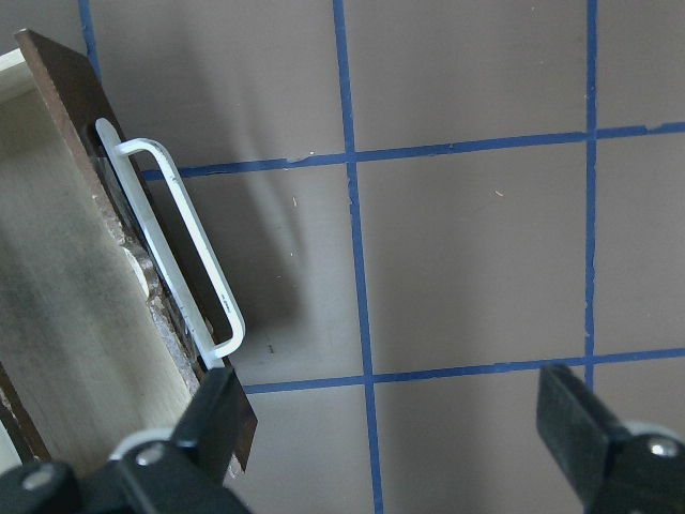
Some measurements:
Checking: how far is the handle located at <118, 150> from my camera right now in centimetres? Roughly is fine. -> 34 centimeters
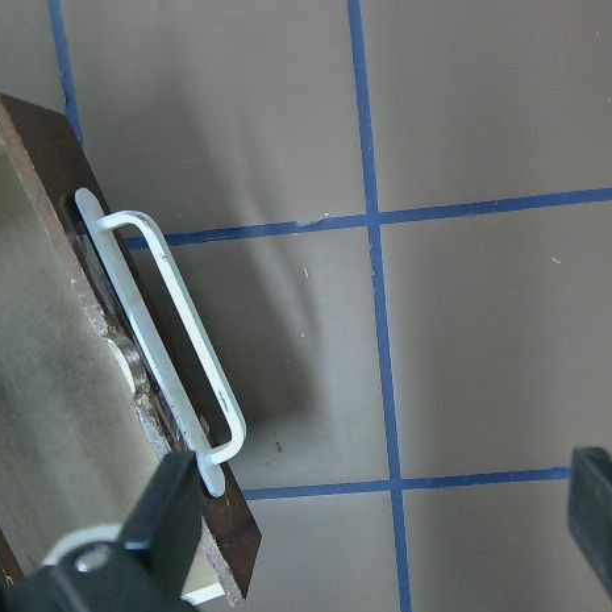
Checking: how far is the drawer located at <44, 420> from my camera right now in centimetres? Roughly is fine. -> 42 centimeters
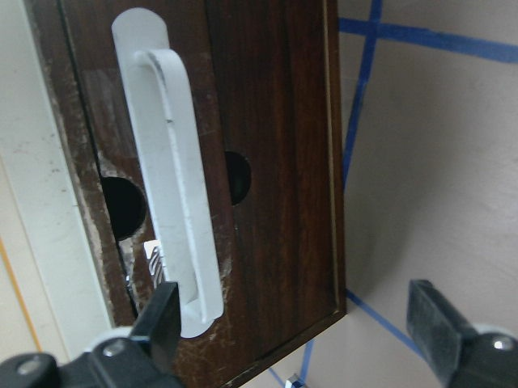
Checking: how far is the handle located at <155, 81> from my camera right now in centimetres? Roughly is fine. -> 21 centimeters
